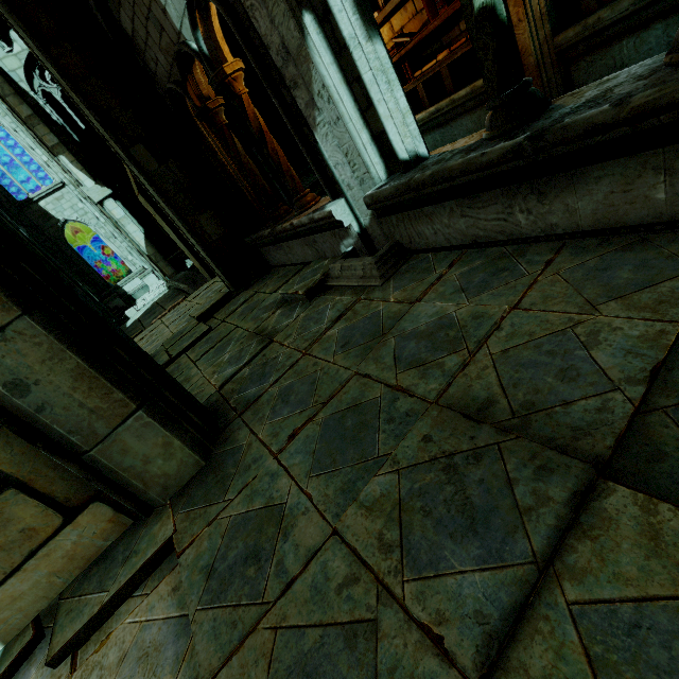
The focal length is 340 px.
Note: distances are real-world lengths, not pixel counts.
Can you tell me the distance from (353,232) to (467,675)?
3.82 m

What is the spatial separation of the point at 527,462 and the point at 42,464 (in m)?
2.86

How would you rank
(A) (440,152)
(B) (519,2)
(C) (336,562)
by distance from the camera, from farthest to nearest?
1. (B) (519,2)
2. (A) (440,152)
3. (C) (336,562)

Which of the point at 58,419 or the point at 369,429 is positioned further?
the point at 58,419

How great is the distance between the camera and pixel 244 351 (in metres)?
4.04

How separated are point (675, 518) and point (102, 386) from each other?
9.31ft

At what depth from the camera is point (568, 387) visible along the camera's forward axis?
1.51m

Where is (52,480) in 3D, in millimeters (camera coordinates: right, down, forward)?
(-1922, 941, 2273)

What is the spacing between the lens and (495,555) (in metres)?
1.16

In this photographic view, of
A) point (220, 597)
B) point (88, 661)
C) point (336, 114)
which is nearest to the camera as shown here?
point (220, 597)

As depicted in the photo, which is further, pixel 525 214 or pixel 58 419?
pixel 525 214

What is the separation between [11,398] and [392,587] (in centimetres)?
233

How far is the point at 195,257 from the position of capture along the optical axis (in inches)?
398

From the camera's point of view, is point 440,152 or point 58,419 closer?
point 58,419

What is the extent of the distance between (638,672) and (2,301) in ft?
9.96

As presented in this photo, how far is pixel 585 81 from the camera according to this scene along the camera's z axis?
444 centimetres

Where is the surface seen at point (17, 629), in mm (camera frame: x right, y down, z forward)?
(-2169, 1955, 2287)

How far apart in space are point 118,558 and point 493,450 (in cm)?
256

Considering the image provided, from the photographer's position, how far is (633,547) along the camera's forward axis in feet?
3.31

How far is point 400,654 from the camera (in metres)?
1.12

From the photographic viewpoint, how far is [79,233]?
2703cm

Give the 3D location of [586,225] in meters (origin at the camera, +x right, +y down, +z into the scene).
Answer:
(1.59, -0.73, 2.19)

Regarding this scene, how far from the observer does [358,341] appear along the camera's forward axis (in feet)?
9.42
